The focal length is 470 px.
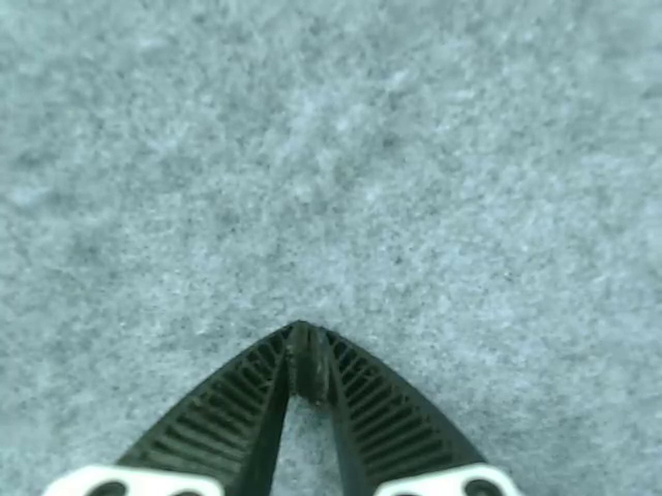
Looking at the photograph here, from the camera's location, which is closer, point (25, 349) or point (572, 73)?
point (572, 73)

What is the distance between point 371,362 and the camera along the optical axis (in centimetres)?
10.2

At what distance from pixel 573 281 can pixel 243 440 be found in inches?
3.09

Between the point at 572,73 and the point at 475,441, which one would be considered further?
the point at 475,441

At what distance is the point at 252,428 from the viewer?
8.6 centimetres

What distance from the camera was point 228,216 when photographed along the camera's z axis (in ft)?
0.353

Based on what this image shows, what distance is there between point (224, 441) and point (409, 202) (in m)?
0.061

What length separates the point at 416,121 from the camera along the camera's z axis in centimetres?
10.0

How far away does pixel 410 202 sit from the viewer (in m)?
0.104

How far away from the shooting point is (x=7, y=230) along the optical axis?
0.365ft

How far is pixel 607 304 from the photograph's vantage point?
0.351 feet

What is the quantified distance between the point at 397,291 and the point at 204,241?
4.7 centimetres

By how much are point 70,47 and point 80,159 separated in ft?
0.078

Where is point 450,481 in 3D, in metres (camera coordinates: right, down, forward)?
(0.017, 0.036, 0.073)

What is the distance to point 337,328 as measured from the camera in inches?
4.45

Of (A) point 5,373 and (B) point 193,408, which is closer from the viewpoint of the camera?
(B) point 193,408

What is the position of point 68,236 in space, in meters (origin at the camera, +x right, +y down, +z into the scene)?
(-0.065, -0.003, 0.111)

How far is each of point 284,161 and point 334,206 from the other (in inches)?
0.58

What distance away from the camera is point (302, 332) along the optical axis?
0.107 metres

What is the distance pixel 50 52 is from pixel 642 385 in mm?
154

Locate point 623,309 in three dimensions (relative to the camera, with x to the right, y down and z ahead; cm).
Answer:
(6.4, 1.4, 10.7)
